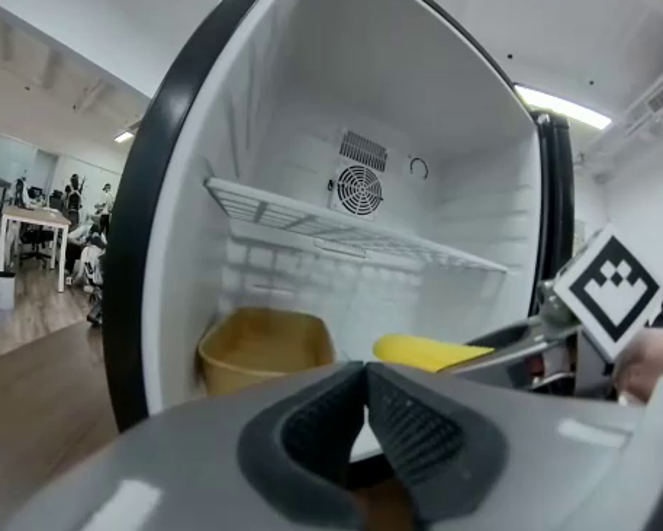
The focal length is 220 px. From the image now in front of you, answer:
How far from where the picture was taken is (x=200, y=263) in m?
0.158

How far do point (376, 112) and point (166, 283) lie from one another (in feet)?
1.249

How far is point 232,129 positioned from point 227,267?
0.194 metres

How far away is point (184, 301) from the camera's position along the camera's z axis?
0.130 metres

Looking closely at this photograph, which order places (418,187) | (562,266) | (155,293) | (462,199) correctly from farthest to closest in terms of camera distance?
(418,187), (462,199), (562,266), (155,293)

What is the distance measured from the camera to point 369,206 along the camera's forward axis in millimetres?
360

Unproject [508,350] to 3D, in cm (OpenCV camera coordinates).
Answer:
(13.4, 6.8, 13.2)

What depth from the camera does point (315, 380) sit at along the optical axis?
9.1 centimetres

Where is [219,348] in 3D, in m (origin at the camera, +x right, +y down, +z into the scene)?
(-0.116, 0.086, 0.211)

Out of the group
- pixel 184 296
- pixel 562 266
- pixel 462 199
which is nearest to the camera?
pixel 184 296

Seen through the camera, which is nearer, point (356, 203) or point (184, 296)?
point (184, 296)

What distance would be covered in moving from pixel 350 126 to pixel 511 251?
33.1 cm

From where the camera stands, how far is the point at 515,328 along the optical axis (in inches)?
6.95

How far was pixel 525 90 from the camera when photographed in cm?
123.3

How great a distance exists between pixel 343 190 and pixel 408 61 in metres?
0.209

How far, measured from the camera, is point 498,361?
0.424 feet

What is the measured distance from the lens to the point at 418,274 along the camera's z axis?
1.365 feet

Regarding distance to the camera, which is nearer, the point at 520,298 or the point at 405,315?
the point at 520,298

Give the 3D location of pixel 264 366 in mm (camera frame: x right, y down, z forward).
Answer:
(-78, 116, 239)

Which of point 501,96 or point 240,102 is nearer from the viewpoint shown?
point 240,102

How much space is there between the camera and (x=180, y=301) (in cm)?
12.1

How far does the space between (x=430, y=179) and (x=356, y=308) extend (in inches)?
11.97

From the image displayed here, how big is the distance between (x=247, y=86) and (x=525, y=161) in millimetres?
379
